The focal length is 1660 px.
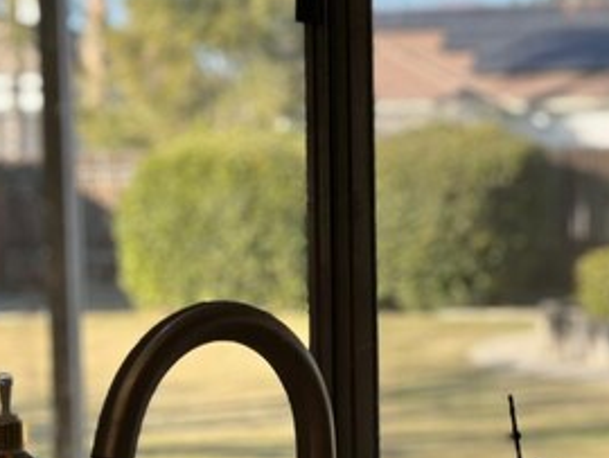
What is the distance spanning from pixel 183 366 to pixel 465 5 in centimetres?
205

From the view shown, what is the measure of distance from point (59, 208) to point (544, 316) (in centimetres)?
201

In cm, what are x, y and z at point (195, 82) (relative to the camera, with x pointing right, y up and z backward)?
(-41, 55, -634)

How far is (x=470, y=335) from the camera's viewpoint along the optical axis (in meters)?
6.42

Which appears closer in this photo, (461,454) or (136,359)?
(136,359)

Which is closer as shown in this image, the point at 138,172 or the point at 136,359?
the point at 136,359

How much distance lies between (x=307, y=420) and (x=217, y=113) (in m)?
5.20

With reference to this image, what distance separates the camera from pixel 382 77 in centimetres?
142

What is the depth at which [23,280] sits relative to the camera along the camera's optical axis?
6.08 meters

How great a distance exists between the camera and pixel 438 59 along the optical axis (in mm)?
6763

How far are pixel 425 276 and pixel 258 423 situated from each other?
3.35 feet

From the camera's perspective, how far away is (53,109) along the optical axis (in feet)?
20.4

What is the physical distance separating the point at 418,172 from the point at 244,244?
789mm

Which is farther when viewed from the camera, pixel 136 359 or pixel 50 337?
pixel 50 337

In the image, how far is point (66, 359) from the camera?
19.7 ft

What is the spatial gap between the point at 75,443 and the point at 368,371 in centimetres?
467

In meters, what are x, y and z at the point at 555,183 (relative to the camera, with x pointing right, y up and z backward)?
(1.01, 0.18, -6.68)

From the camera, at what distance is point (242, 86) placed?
615 centimetres

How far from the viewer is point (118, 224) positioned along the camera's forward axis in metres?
6.44

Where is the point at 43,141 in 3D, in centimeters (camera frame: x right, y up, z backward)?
(-96, 32, -618)

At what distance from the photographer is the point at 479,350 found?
6.47m
